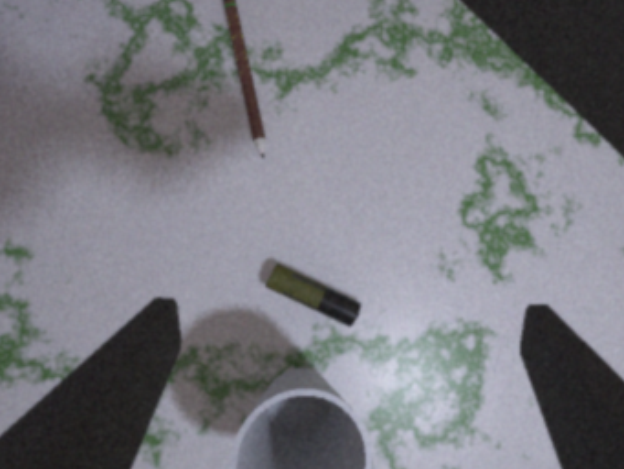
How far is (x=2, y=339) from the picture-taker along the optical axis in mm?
379

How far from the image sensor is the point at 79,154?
1.270ft

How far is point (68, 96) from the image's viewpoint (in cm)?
38.9

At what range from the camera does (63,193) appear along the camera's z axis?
0.385m

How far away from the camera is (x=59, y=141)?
387 millimetres

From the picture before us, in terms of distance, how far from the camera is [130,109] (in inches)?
15.35

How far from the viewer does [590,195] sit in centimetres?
39.8

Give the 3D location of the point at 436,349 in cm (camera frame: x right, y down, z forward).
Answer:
(9.0, 8.1, 38.8)

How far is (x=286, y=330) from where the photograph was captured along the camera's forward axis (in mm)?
385

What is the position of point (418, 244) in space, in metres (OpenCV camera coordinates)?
(0.078, 0.007, 0.392)
